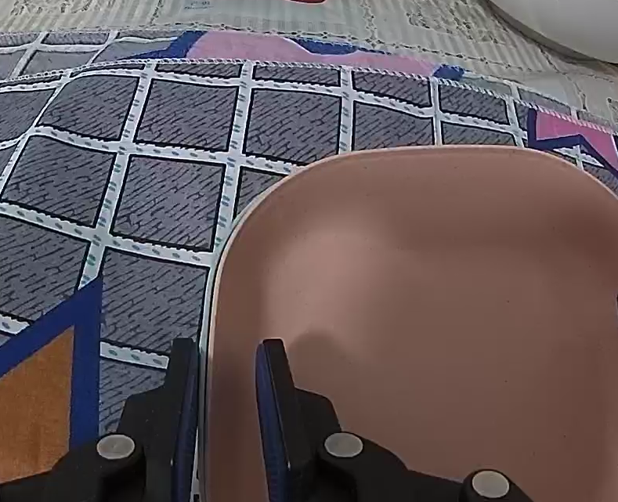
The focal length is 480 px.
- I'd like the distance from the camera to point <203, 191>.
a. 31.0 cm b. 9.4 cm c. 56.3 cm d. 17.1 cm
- d
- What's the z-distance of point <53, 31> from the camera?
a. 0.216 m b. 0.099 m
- a
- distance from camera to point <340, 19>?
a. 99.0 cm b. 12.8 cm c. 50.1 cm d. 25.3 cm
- d
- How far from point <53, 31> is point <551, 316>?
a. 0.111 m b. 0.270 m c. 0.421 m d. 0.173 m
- b
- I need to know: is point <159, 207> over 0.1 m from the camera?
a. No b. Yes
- b
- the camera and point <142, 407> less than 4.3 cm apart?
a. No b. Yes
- a
